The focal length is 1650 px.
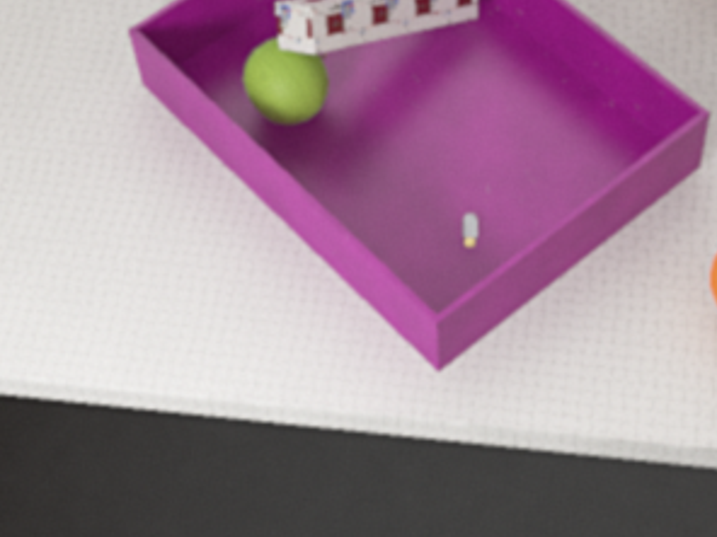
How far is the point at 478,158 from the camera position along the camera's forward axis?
1.415 meters

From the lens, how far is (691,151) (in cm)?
136.1

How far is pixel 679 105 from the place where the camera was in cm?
135.7

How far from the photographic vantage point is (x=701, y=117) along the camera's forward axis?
4.377ft

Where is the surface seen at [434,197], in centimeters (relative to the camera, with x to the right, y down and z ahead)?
(6.5, -6.1, 139.5)

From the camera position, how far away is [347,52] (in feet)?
4.886

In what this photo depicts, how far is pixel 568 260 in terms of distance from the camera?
133.4cm

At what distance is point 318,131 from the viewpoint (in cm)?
144.1

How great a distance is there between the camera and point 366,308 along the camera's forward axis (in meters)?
1.342

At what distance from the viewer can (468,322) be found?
1.281 m
